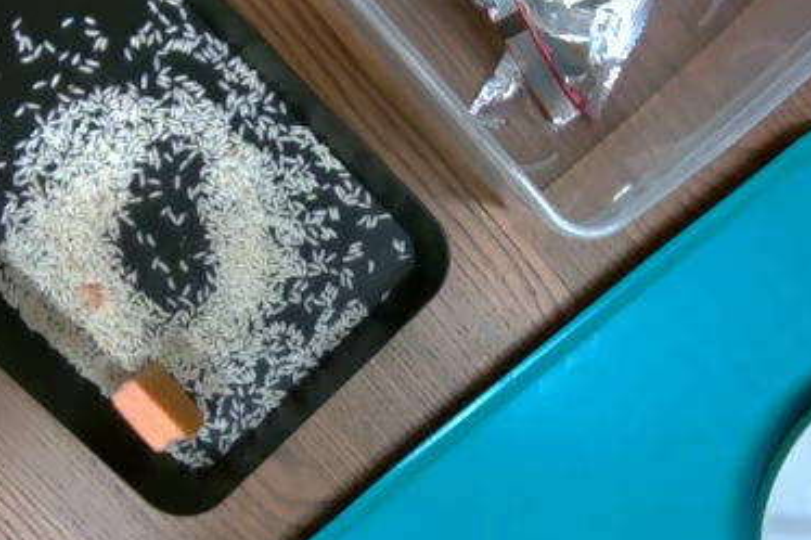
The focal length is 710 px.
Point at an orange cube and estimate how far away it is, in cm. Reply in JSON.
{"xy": [152, 402], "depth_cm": 32.2}
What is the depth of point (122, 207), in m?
0.343
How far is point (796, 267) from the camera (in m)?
0.354
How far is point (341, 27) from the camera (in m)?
0.333
